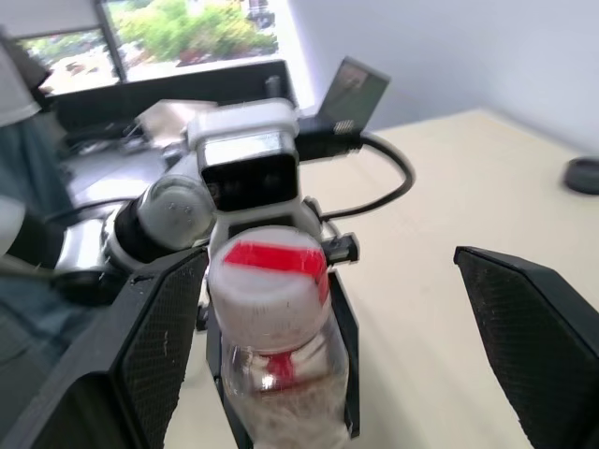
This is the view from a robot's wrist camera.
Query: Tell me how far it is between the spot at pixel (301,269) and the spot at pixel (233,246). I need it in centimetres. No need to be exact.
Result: 2 centimetres
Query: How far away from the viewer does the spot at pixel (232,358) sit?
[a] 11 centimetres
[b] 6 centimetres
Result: [a]
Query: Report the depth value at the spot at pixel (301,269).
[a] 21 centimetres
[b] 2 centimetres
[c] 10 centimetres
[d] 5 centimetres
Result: [c]
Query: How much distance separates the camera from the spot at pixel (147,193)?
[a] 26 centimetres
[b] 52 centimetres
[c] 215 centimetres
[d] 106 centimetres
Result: [a]
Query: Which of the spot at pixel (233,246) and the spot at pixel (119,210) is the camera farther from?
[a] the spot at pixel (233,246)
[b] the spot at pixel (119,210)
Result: [b]
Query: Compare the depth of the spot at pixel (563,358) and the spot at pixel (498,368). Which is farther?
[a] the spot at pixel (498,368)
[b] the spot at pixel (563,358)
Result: [a]
